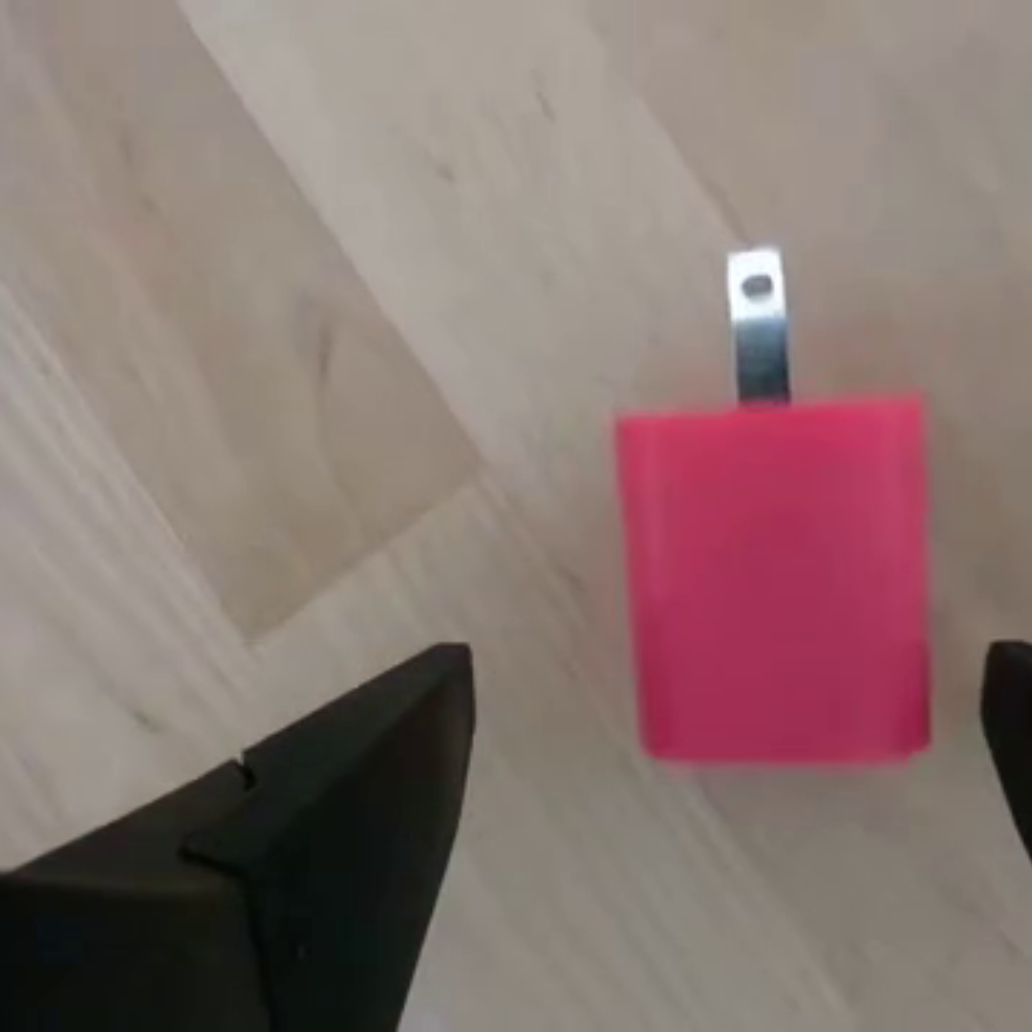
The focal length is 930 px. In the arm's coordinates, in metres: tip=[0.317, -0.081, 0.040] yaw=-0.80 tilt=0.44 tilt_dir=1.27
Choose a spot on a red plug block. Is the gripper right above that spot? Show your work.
Red plug block: pixel (775, 583)
Going straight down, the gripper lands at: (727, 676)
Offset right in the image ≈ 0.007 m
Offset up in the image ≈ 0.011 m
Image right, in the arm's axes = (cos(yaw), sin(yaw)) = (cos(-0.80), sin(-0.80)) = (0.697, -0.717)
Image up, in the arm's axes = (-sin(yaw), cos(yaw)) = (0.717, 0.697)
Move = offset right * image right + offset up * image up = 0.007 * (0.697, -0.717) + 0.011 * (0.717, 0.697) = (0.013, 0.003) m
Goal = tip + move = (0.317, -0.081) + (0.013, 0.003) = (0.330, -0.078) m
Length of the move = sqrt(0.013^2 + 0.003^2) = 0.013 m
Lined up (within 0.02 m)? 0.013 < 0.02, so yes
